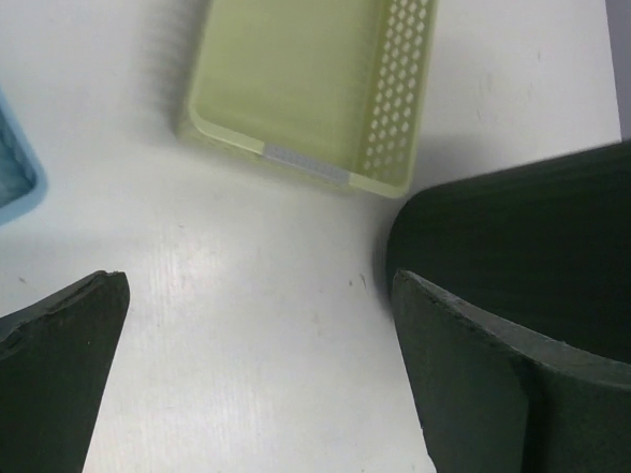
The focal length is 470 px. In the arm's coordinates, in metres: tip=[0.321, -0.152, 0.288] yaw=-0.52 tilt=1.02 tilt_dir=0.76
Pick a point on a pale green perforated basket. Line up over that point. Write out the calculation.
Pale green perforated basket: at (306, 92)
Going straight down, the gripper lands at: (120, 274)
Offset right in the picture ≈ 0.176 m
Offset up in the picture ≈ 0.181 m
Picture right, in the arm's axes = (cos(yaw), sin(yaw)) = (cos(-0.52), sin(-0.52)) = (0.868, -0.497)
Picture up, in the arm's axes = (-sin(yaw), cos(yaw)) = (0.497, 0.868)
Move = offset right × picture right + offset up × picture up = 0.176 × (0.868, -0.497) + 0.181 × (0.497, 0.868) = (0.243, 0.070) m
New position = tip + move = (0.321, -0.152) + (0.243, 0.070) = (0.564, -0.082) m
Length of the move = √(0.243² + 0.070²) = 0.253 m
Already lined up (within 0.02 m)? 0.253 ≥ 0.02, so no
